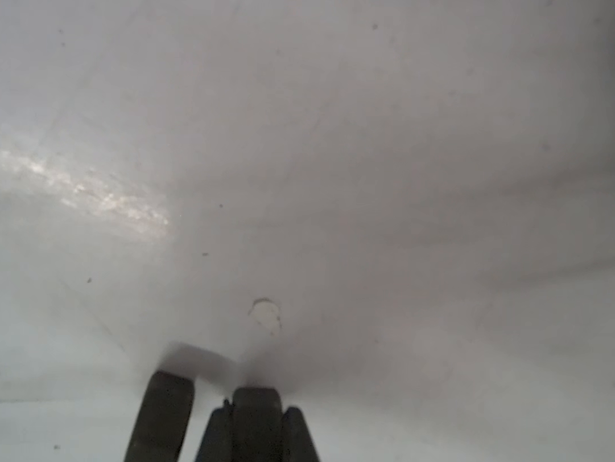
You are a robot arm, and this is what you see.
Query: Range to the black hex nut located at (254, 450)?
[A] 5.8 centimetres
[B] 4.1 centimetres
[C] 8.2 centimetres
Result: C
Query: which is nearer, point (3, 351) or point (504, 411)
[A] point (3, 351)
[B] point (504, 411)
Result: A
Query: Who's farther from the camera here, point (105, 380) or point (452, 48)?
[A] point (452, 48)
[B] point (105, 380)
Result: B
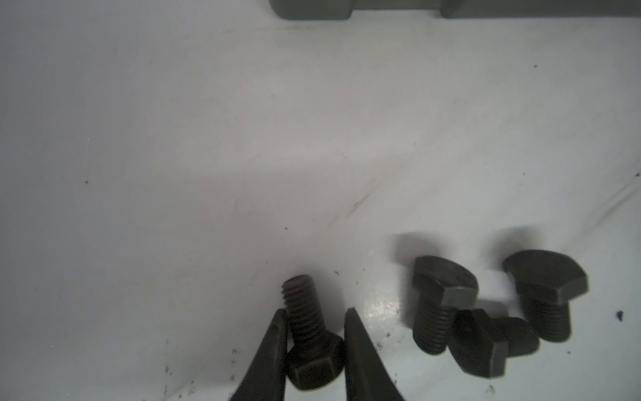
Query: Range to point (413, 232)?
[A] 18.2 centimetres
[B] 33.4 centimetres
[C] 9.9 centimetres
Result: C
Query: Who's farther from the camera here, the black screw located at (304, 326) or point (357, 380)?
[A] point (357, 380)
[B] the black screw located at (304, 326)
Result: B
